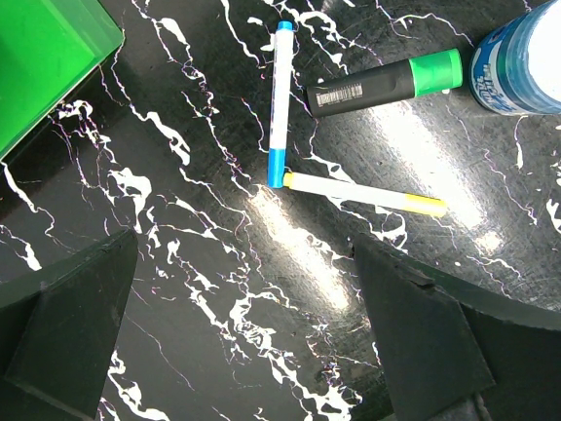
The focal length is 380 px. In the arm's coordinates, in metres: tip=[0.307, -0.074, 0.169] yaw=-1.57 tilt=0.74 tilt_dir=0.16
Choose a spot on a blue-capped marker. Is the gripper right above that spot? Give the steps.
Blue-capped marker: at (282, 67)
Going straight down, the gripper lands at: (275, 189)
Error right in the picture: about 0.003 m
Error up in the picture: about 0.091 m
Picture right, in the arm's axes = (cos(yaw), sin(yaw)) = (cos(-1.57), sin(-1.57)) = (0.001, -1.000)
Picture up, in the arm's axes = (-sin(yaw), cos(yaw)) = (1.000, 0.001)
Move = error right * picture right + error up * picture up = 0.003 * (0.001, -1.000) + 0.091 * (1.000, 0.001) = (0.091, -0.003) m
Target = tip + move = (0.307, -0.074) + (0.091, -0.003) = (0.398, -0.077) m
Distance to move = sqrt(0.091^2 + (-0.003)^2) = 0.091 m
Lined up (within 0.02 m)? 0.091 >= 0.02, so no
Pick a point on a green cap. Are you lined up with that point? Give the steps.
Green cap: at (436, 72)
Going straight down, the gripper lands at: (275, 189)
Error right in the picture: about 0.109 m
Error up in the picture: about 0.086 m
Picture right, in the arm's axes = (cos(yaw), sin(yaw)) = (cos(-1.57), sin(-1.57)) = (0.001, -1.000)
Picture up, in the arm's axes = (-sin(yaw), cos(yaw)) = (1.000, 0.001)
Move = error right * picture right + error up * picture up = 0.109 * (0.001, -1.000) + 0.086 * (1.000, 0.001) = (0.086, -0.109) m
Target = tip + move = (0.307, -0.074) + (0.086, -0.109) = (0.393, -0.183) m
Distance to move = sqrt(0.086^2 + (-0.109)^2) = 0.139 m
Lined up (within 0.02 m)? 0.139 >= 0.02, so no
